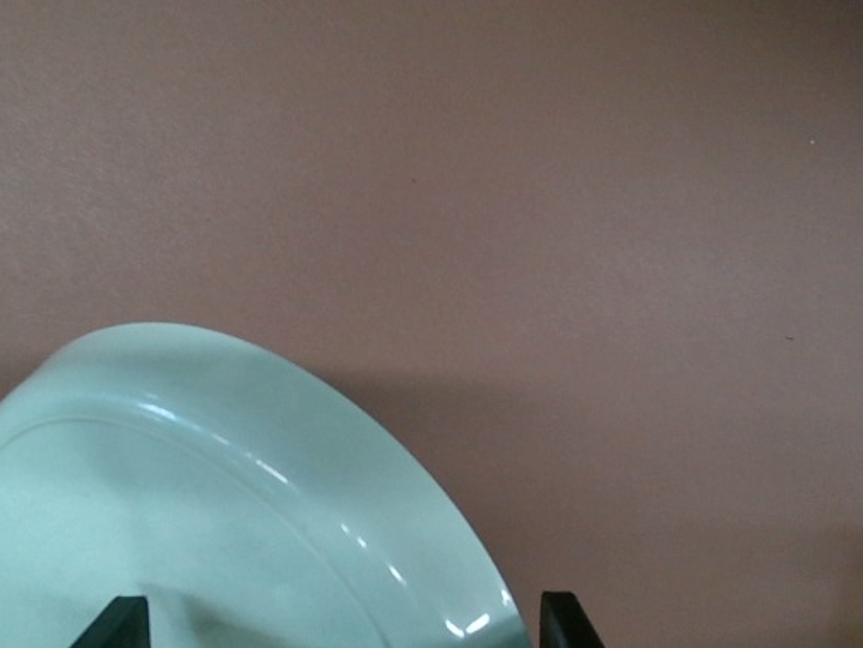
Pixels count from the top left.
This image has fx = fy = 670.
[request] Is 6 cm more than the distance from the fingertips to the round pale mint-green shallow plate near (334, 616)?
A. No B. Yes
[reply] B. Yes
